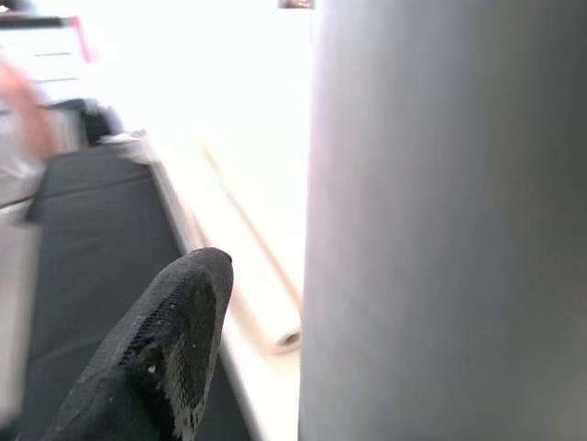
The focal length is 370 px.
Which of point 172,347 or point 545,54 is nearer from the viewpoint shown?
point 545,54

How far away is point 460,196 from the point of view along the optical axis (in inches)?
1.89

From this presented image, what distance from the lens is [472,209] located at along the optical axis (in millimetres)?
49

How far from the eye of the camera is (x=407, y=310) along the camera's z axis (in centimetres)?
5.6

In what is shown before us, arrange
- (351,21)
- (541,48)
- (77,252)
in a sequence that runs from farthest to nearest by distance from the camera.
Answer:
(77,252)
(351,21)
(541,48)

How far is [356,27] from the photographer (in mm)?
62

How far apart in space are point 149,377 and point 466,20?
0.066 m

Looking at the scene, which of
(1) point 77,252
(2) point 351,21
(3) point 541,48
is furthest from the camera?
(1) point 77,252

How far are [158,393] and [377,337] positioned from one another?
37 millimetres

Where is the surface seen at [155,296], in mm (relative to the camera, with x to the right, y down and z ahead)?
(-27, 15, 72)

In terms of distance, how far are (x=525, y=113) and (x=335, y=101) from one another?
0.032 metres

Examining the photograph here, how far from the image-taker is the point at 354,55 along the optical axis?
0.063m

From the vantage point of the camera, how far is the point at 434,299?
0.173 ft

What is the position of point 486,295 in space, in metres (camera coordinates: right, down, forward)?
(0.027, 0.011, 0.052)

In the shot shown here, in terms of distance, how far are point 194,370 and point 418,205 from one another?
5.2 centimetres

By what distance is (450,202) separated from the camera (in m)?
0.048

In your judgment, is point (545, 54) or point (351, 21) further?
point (351, 21)

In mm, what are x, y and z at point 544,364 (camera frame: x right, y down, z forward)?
(37, 22, 55)

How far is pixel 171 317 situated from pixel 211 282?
15 mm

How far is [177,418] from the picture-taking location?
0.063 metres

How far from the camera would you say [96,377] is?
0.189 ft

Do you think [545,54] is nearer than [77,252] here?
Yes

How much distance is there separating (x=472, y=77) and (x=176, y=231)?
1.037ft
